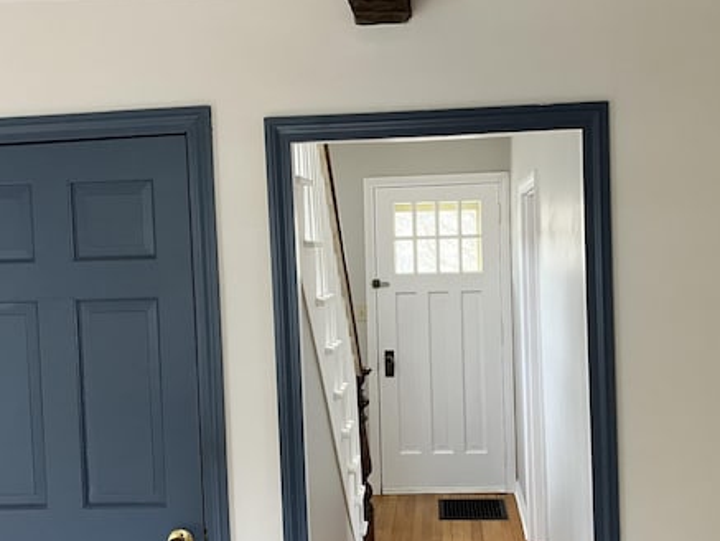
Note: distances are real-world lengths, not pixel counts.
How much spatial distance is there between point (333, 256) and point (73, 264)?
4.71 feet

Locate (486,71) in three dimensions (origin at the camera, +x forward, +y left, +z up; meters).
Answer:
(1.79, -0.32, 0.50)

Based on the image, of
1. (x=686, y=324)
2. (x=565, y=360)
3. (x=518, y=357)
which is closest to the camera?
(x=686, y=324)

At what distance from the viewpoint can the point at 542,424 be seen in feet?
10.7

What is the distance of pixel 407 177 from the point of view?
4526mm

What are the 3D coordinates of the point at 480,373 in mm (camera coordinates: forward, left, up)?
(4507, -766, -655)

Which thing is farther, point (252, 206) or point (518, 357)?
point (518, 357)

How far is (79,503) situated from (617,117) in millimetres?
1705

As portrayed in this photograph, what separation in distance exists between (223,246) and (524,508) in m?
2.94

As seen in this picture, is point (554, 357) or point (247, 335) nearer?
point (247, 335)

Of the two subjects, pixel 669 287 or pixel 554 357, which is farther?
pixel 554 357

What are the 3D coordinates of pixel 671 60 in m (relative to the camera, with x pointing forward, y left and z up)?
(1.75, -0.77, 0.52)

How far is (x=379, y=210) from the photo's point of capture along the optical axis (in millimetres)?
4554

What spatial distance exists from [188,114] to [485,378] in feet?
10.2

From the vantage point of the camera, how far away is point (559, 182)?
8.28ft

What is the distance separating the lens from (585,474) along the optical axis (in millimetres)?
2037

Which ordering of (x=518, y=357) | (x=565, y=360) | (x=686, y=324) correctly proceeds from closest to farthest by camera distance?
(x=686, y=324) → (x=565, y=360) → (x=518, y=357)

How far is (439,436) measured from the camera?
4.57 metres

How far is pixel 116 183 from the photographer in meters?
1.90

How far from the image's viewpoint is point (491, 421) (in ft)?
14.8

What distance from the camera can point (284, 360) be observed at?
186 cm

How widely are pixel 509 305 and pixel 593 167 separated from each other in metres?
2.76

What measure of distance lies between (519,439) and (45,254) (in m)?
3.26
